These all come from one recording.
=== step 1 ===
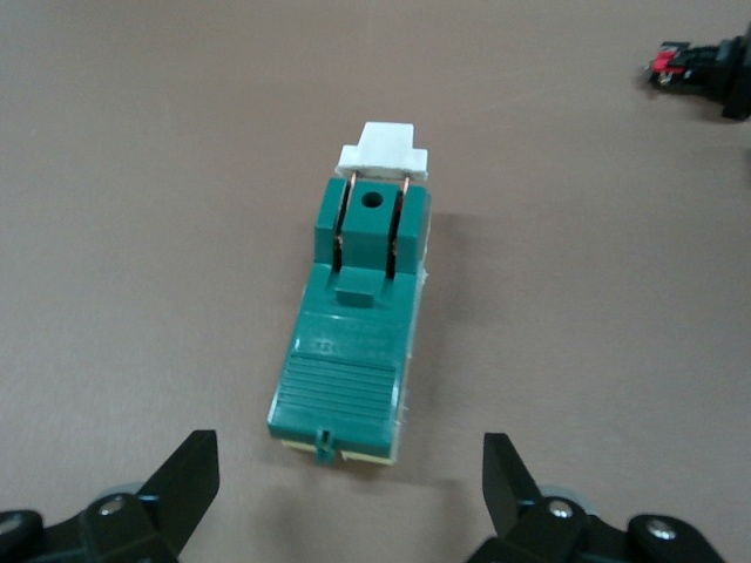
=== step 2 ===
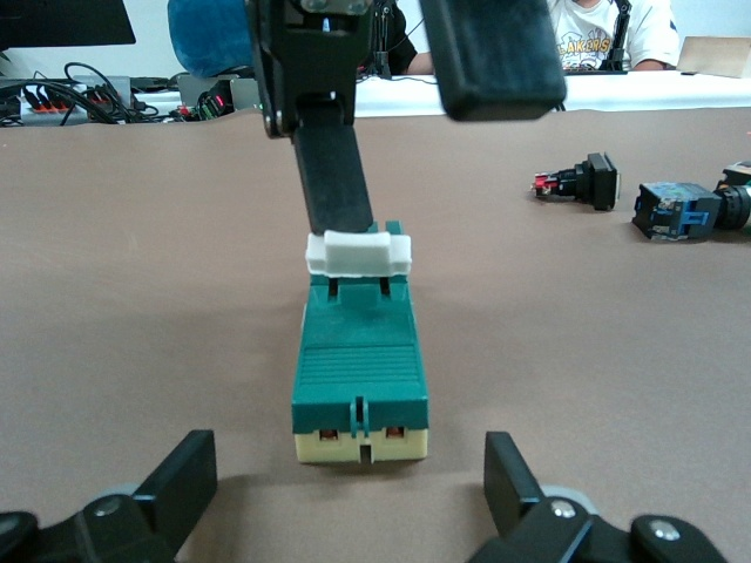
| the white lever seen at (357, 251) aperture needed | 1.8 cm. |
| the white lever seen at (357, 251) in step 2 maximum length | 4.4 cm. |
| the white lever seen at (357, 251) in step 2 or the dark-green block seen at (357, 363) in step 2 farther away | The white lever. |
